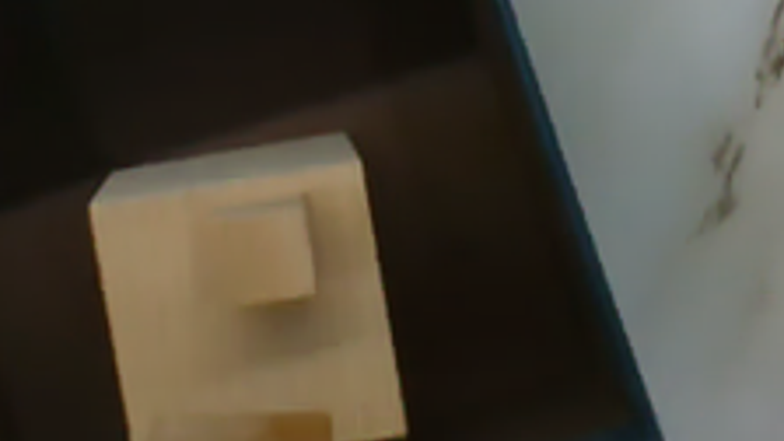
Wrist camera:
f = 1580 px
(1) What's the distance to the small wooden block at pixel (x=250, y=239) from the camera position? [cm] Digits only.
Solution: 31.3
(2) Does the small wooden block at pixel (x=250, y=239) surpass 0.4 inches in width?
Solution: yes
